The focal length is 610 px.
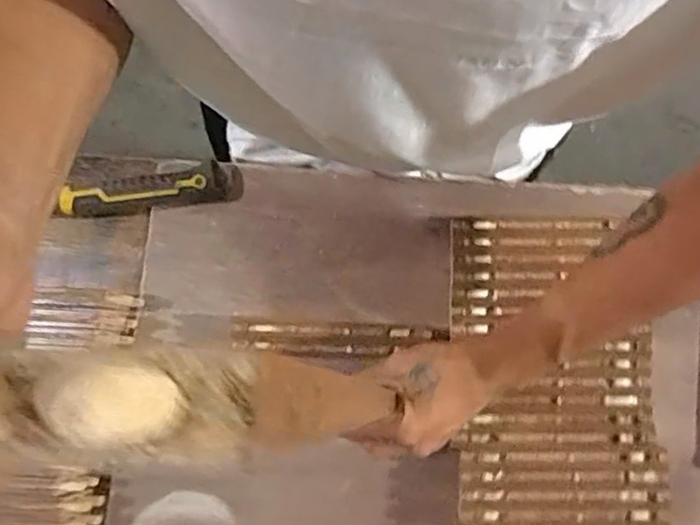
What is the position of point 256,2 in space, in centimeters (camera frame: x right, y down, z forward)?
(-3.7, -10.7, 25.7)

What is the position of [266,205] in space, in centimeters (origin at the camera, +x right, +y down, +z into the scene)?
(-7.5, -5.3, 58.7)

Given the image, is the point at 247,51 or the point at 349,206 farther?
the point at 349,206

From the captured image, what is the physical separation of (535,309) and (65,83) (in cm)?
31.5

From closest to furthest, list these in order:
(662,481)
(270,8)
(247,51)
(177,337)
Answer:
1. (270,8)
2. (247,51)
3. (662,481)
4. (177,337)

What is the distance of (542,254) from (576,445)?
165 mm

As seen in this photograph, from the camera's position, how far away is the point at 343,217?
58.5 centimetres

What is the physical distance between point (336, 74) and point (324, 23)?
0.130 feet

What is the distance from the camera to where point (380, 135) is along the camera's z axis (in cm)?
35.4

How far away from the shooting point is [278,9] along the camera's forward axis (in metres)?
0.257

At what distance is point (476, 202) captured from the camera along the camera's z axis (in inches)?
22.28

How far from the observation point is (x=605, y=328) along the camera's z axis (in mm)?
395

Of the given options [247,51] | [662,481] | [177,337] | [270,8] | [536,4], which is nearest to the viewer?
[536,4]

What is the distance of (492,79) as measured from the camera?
0.921 feet

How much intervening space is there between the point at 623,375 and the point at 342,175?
31.5 cm

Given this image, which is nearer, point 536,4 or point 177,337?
point 536,4

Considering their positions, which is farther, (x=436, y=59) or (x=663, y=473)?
(x=663, y=473)

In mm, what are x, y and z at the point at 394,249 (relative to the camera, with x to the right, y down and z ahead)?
(44, -12, 575)

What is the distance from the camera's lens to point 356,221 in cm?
58.4

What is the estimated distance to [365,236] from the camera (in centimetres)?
58.1

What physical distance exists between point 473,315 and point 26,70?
1.196 ft

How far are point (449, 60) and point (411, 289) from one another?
12.62 inches

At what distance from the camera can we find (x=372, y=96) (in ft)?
1.010
